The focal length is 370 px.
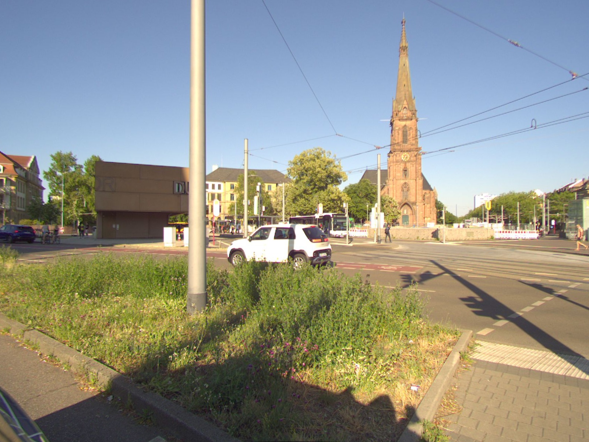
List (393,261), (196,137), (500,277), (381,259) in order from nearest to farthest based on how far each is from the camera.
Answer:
1. (196,137)
2. (500,277)
3. (393,261)
4. (381,259)

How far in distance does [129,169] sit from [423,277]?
34027 millimetres

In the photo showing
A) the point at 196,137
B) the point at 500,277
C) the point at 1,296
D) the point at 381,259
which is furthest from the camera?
the point at 381,259

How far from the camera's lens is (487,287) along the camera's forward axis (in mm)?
9124

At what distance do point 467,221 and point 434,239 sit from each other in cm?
2210

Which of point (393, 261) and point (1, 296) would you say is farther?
point (393, 261)

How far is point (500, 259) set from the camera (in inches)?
672

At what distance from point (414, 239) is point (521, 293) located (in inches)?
1432

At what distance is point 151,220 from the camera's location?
1645 inches

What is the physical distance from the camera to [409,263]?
15.6m

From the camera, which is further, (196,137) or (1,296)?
(1,296)

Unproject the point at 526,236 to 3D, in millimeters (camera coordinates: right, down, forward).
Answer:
(28927, 1840, 45539)

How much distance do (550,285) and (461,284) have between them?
2277 mm

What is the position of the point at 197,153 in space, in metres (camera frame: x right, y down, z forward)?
(-1.52, -1.02, 5.75)

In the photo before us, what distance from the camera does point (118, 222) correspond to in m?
39.9

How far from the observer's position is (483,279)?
10.6m

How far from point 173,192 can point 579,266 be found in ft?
114

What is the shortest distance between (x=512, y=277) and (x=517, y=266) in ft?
12.9

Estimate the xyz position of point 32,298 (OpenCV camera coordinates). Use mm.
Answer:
(-4958, 1414, 6973)

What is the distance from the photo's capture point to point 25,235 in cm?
3187

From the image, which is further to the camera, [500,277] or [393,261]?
[393,261]

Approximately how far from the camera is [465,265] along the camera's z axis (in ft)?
47.5

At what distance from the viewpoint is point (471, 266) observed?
1439 cm
